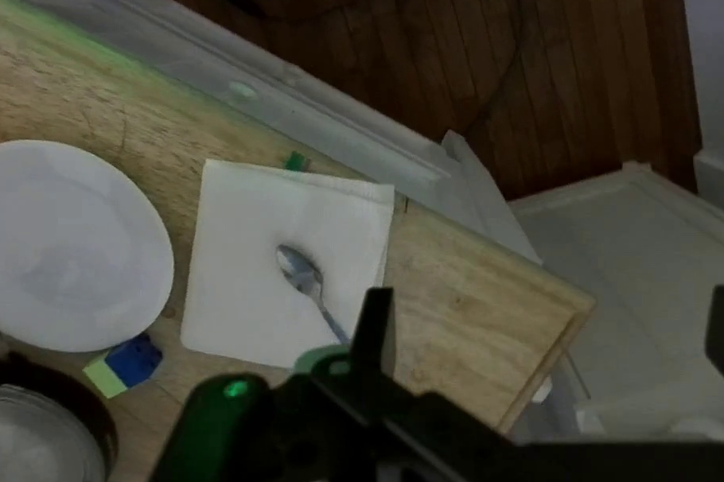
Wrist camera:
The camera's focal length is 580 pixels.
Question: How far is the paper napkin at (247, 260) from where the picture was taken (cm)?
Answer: Approximately 46.9 cm

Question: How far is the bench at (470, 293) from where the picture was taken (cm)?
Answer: Approximately 49.8 cm

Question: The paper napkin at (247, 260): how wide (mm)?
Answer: Approximately 153 mm

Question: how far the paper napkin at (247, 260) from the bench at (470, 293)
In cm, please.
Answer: Approximately 18.6 cm

